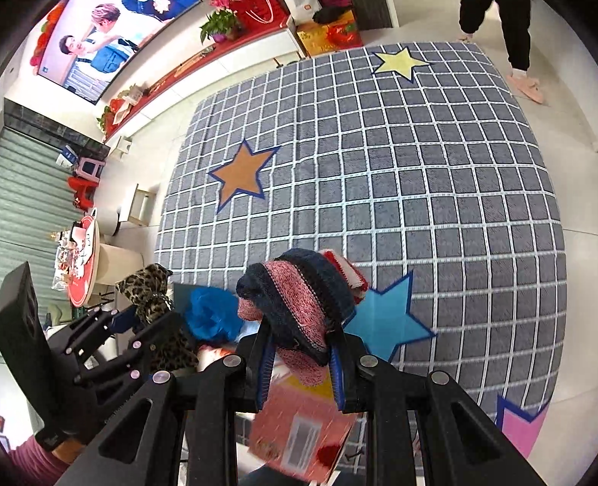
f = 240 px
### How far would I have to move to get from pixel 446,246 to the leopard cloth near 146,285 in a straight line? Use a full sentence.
The Euclidean distance from pixel 446,246 to the leopard cloth near 146,285 measures 32.9cm.

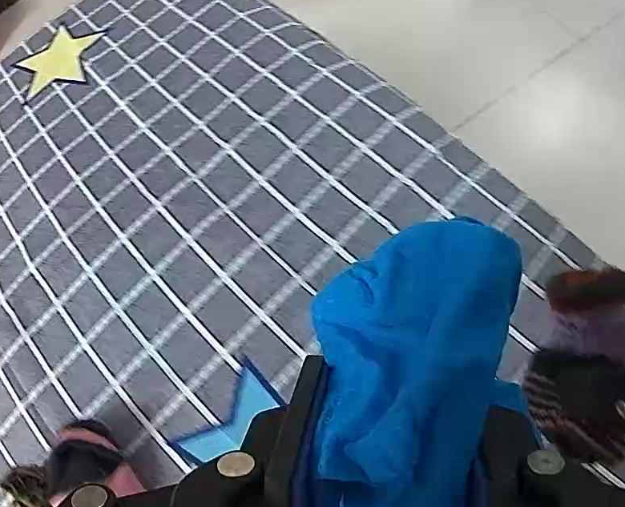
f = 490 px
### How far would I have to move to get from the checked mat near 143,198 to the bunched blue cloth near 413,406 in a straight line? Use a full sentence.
The Euclidean distance from the checked mat near 143,198 to the bunched blue cloth near 413,406 measures 36.6cm.

